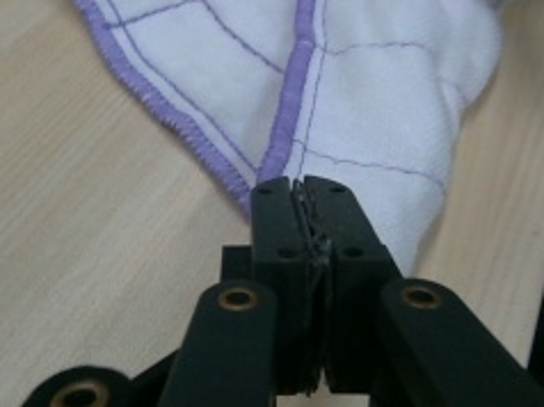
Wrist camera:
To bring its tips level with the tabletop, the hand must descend 3 cm.
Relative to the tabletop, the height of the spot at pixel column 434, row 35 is 2 cm.
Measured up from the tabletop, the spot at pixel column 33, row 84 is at 0 cm.
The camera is 13 cm above the tabletop.
